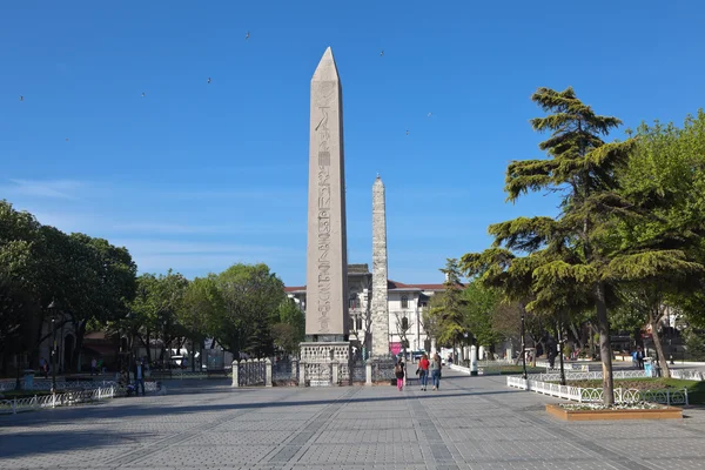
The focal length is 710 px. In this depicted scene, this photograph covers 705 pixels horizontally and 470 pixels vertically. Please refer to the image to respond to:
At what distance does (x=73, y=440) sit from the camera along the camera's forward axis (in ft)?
47.4

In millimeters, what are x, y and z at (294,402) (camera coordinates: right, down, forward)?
(-1952, 5618, 23734)

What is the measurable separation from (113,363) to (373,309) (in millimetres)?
33806

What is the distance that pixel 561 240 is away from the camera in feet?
58.0

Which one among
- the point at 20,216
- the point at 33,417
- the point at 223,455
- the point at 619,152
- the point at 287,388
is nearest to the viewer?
the point at 223,455

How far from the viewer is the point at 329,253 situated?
30.5 m

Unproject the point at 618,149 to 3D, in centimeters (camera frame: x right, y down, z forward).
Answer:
(628, -201, 1669)

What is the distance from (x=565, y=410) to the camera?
16.1m

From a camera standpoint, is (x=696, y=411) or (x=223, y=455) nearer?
(x=223, y=455)

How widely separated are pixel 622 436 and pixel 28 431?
1297 centimetres

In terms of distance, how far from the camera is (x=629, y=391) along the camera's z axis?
17.7 m

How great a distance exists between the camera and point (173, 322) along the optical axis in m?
61.6

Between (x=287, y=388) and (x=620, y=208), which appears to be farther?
(x=287, y=388)

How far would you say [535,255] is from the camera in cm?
1739

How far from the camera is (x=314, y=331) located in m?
31.0

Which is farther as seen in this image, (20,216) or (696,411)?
(20,216)

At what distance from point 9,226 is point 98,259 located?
11.7 metres

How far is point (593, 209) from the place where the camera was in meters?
17.2

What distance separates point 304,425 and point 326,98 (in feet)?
59.0

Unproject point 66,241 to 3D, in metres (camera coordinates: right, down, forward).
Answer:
(-20.60, 0.47, 50.94)

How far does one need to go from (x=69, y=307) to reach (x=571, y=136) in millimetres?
38345

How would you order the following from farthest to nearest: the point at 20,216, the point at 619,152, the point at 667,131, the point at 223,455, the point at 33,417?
the point at 20,216, the point at 667,131, the point at 33,417, the point at 619,152, the point at 223,455

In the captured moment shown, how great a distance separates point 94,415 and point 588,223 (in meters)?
14.9
